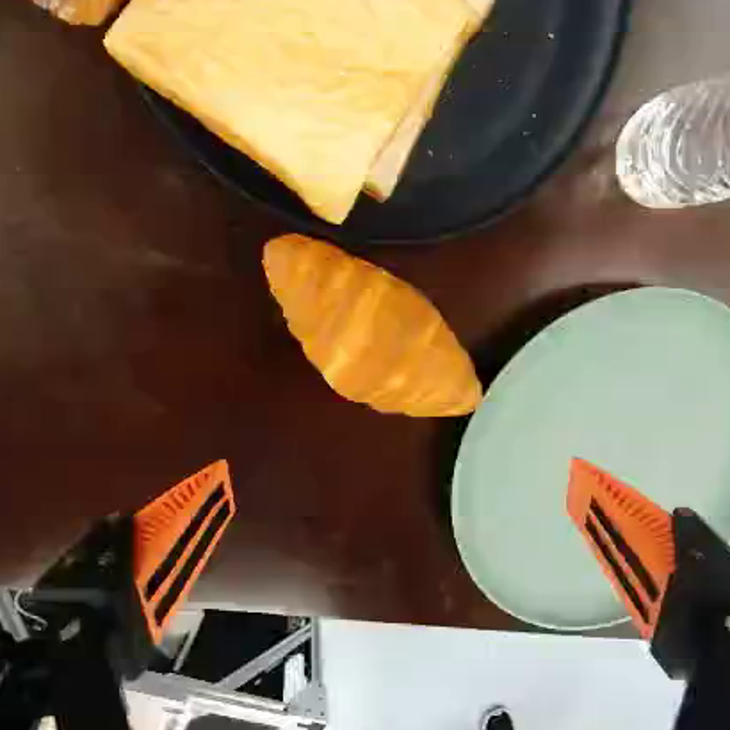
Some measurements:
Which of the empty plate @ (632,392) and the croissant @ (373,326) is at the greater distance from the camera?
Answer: The empty plate
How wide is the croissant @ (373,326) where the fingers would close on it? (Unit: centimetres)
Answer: 6.4 cm
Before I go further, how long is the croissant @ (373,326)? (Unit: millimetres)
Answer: 132 mm
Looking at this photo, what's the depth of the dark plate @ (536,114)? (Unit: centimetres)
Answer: 22.9 cm
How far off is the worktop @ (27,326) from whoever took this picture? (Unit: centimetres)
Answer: 20.7 cm
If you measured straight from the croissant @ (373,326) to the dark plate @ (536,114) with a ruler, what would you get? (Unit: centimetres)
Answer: 14.9 cm
